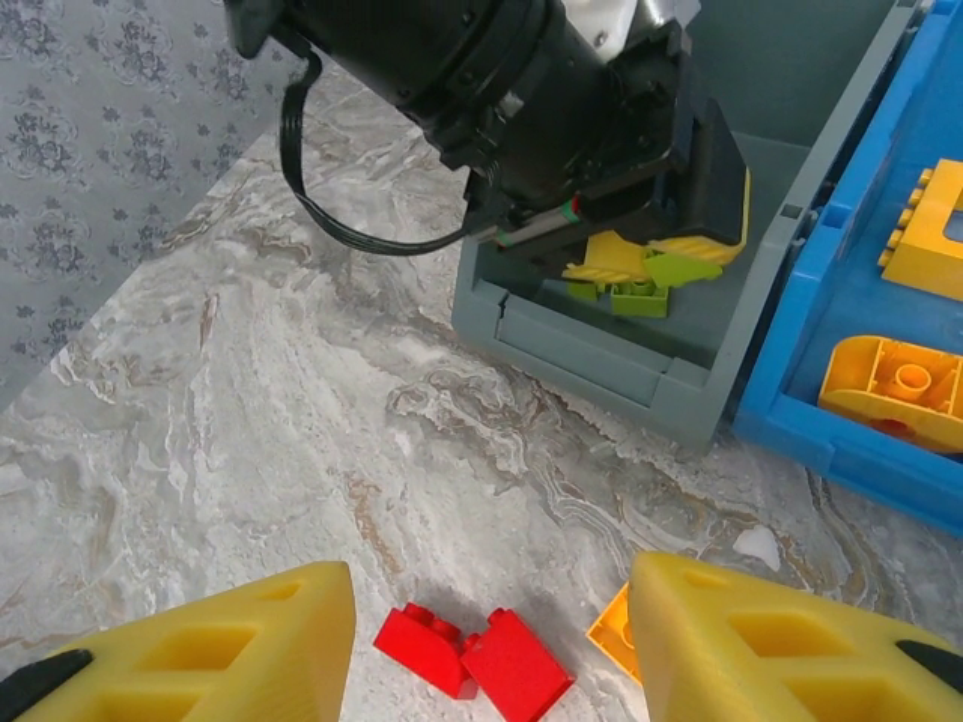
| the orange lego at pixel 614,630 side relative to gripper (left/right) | right |
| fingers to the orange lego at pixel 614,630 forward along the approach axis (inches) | 4.5 |
